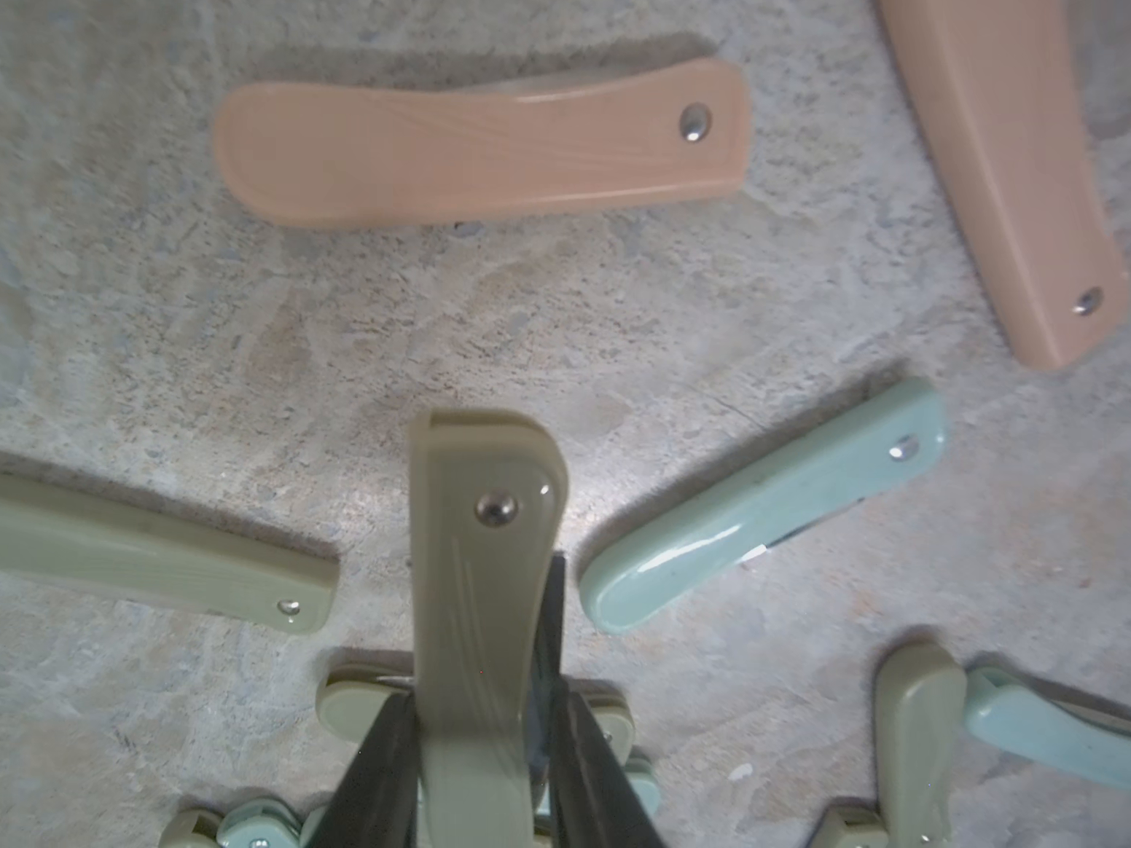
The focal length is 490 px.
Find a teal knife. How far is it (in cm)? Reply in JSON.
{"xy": [885, 439], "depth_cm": 11.6}
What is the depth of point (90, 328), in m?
0.107
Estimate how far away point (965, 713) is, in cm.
15.6
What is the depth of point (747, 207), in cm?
10.3
